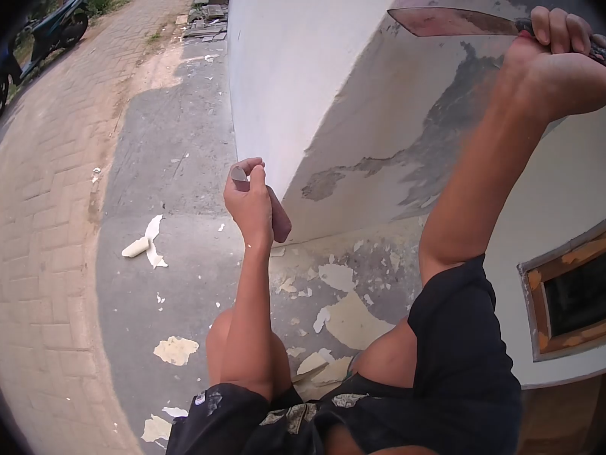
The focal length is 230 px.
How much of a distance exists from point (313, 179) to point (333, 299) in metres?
0.46

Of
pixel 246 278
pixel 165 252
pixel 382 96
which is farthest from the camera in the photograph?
pixel 165 252

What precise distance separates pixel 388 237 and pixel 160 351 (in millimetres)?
891

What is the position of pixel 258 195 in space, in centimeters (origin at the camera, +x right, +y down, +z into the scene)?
(-5.5, -4.0, 28.8)

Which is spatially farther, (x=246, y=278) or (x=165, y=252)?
(x=165, y=252)

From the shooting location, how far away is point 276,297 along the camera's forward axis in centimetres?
69.4

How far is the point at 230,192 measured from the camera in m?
0.30

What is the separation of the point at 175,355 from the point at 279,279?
0.41 m

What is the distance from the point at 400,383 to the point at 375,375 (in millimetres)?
59

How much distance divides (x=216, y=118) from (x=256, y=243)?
3.045 feet

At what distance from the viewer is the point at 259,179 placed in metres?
0.30

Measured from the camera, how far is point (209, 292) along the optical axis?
2.086 feet

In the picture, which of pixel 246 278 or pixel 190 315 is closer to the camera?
pixel 246 278

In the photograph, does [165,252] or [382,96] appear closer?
[382,96]

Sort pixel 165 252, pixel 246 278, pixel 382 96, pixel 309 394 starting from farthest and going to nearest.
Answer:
pixel 165 252 > pixel 309 394 > pixel 246 278 > pixel 382 96

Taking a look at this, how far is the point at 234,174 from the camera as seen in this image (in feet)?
0.97

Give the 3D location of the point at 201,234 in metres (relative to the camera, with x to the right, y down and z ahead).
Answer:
(-0.334, 0.022, 0.715)

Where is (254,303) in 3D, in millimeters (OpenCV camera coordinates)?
(-65, 101, 295)

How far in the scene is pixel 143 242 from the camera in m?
0.63

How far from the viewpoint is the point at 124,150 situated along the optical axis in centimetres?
78.0

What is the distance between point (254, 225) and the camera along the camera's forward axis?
0.29 meters

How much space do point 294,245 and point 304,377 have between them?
1.370 ft

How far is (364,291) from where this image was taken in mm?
751
